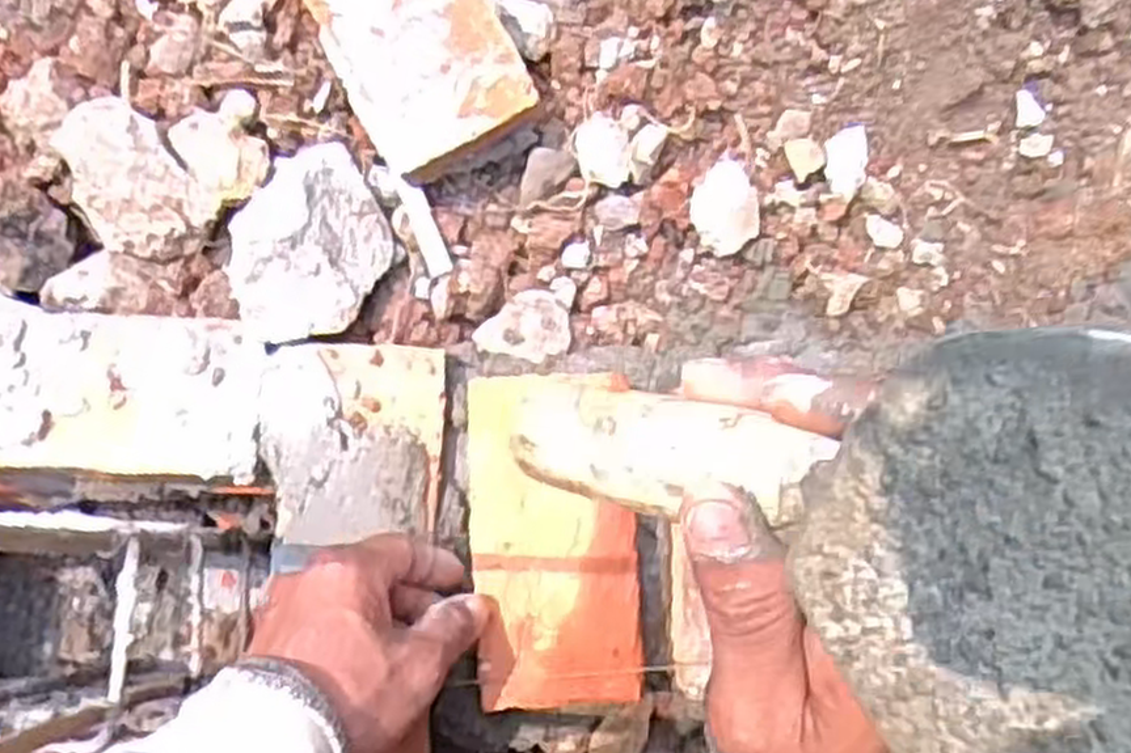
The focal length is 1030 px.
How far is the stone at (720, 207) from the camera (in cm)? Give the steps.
Edge pixels: (723, 156), (723, 257)
Real size ≈ 5.2 cm
Size in pixels = 257 − 156 = 101 px
Depth = focal length × real size ÷ size in pixels = 1030 × 5.2 ÷ 101 = 53.0 cm
